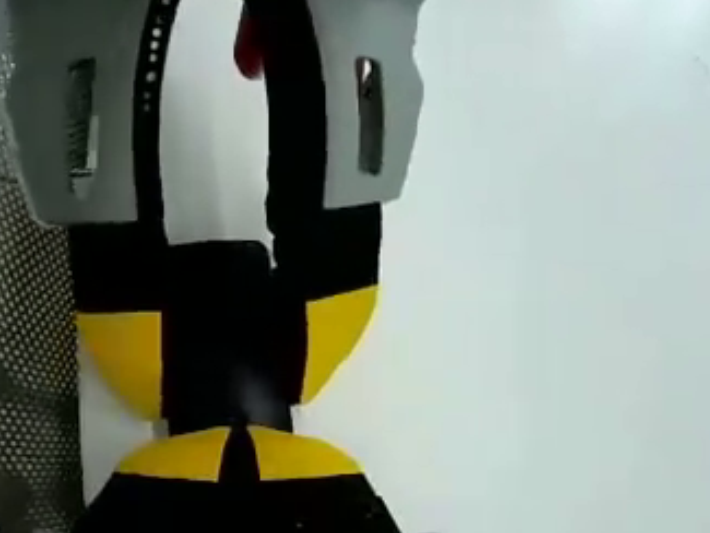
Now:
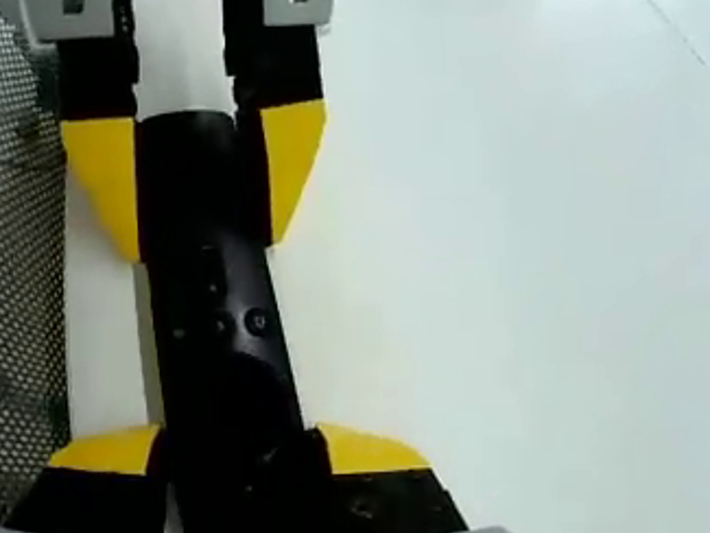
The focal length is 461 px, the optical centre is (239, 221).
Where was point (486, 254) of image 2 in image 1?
[507, 393]
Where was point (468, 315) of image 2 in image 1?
[479, 458]
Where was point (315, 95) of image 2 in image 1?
[369, 281]
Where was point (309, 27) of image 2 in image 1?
[375, 204]
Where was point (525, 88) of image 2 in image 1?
[573, 189]
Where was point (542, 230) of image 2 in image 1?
[566, 363]
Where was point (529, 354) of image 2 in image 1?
[528, 492]
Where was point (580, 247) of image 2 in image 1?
[598, 379]
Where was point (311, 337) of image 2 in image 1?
hidden
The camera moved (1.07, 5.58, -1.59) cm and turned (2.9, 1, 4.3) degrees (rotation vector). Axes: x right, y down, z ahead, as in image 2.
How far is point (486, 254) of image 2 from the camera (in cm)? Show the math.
Match in image 1: (507, 393)
Lens distortion: too large to triangulate
Depth by eye ~ 16.8 cm
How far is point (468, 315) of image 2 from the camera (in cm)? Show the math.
Match in image 1: (479, 458)
Lens distortion: too large to triangulate
Depth by eye ~ 15.5 cm
